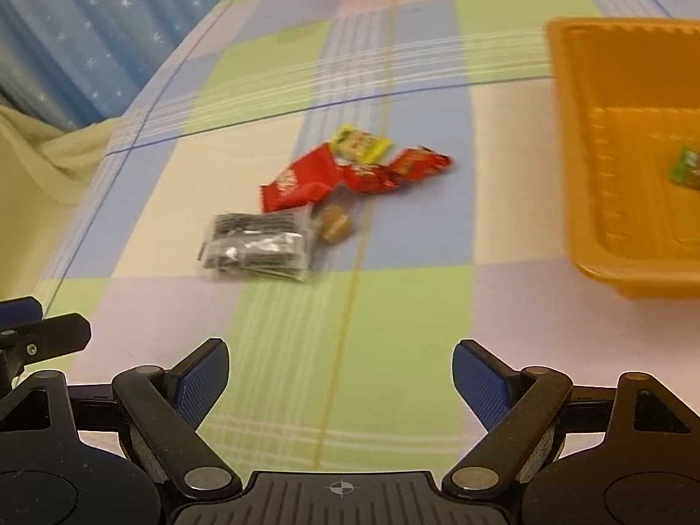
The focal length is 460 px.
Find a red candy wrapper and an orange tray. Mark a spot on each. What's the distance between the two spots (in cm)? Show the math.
Red candy wrapper: pixel (313, 175), depth: about 30.9 cm
Orange tray: pixel (641, 89), depth: about 26.8 cm
Gap across the image: about 24.7 cm
Depth gap = 30.9 - 26.8 = 4.1 cm
Straight-line distance = sqrt(gap across the image^2 + depth gap^2) = sqrt(24.7^2 + 4.1^2) = 25.0 cm
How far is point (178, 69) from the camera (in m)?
0.576
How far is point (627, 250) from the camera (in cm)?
22.3
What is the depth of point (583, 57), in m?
0.271
